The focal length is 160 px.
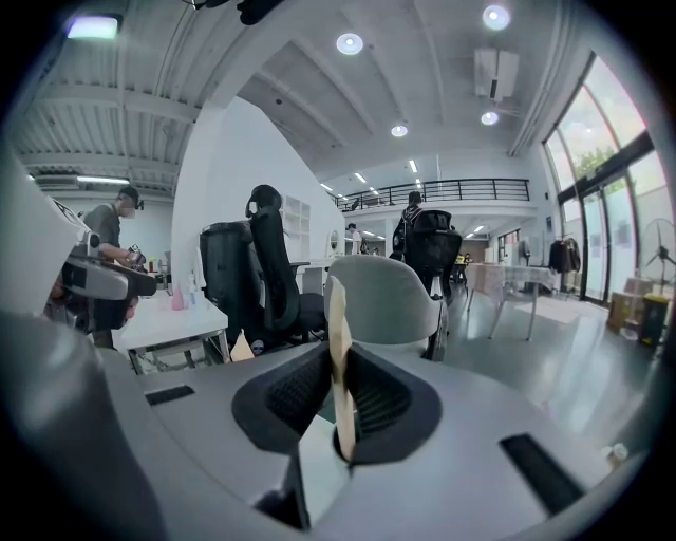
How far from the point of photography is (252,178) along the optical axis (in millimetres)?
2099

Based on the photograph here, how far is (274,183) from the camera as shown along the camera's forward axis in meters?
2.465

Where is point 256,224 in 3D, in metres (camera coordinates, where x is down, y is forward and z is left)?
(-0.233, 0.767, 0.436)

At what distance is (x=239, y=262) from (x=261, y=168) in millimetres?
2081

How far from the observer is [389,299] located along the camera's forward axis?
16.01 inches

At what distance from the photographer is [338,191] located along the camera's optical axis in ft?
24.593

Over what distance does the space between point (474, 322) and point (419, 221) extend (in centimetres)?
160.0

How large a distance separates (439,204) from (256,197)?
5.475 m

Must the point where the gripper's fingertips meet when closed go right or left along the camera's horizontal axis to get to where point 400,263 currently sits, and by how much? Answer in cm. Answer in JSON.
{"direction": "right", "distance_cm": 15.6}

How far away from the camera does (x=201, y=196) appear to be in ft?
3.523

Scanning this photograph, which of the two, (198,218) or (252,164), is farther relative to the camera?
(252,164)

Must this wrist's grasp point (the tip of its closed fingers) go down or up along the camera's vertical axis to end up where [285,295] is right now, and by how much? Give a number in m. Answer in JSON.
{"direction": "down", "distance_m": 0.080}

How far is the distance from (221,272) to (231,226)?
34.0cm

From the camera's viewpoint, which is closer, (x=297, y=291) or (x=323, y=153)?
(x=297, y=291)

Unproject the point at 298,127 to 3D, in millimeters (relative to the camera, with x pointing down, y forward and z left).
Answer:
(-5361, 4771, 1547)

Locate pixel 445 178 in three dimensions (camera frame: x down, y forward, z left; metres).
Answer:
(-3.173, 4.529, -3.690)

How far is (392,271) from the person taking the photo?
379 mm

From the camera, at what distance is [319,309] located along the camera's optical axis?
2.951 ft

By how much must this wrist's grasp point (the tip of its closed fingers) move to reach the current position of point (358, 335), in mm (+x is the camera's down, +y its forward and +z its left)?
(153, 365, -67)

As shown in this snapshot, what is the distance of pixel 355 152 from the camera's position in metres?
5.642

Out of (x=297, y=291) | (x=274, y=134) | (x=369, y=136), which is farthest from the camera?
(x=369, y=136)

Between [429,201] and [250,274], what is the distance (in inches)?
222.08

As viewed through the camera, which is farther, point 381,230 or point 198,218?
point 381,230

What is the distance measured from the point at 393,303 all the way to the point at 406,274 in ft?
0.290

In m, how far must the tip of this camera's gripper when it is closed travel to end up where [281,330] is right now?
0.765

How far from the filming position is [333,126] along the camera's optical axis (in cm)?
484.8

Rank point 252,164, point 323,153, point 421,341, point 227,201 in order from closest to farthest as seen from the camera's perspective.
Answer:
point 421,341
point 227,201
point 252,164
point 323,153
